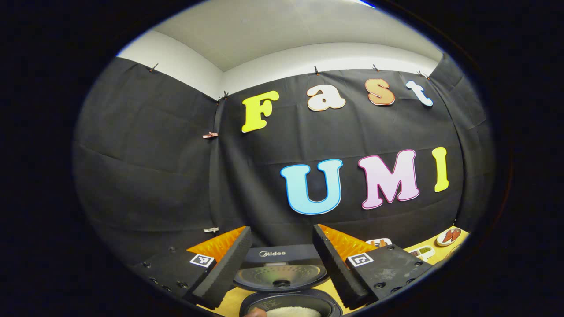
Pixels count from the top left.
Prompt: what is distance of the surface at <274, 146> to the camera
Reply in plain English.
Response: It's about 83.2 cm away.

Prompt: For this image, determine the depth of the surface at <170, 133>. Reply in plain English.
Response: Roughly 65.0 cm.

Prompt: Roughly how much farther back than the surface at <322, 248> is the surface at <335, 134>? Reply in plain English.
Response: It's 60.8 cm farther away.

